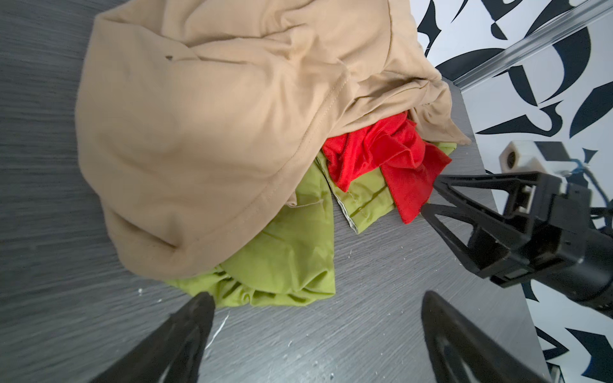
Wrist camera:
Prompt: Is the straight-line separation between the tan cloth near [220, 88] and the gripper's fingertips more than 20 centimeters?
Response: No

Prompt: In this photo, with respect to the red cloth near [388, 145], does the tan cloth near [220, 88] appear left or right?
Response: Left

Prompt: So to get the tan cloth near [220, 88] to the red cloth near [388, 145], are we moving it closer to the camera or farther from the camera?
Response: Farther

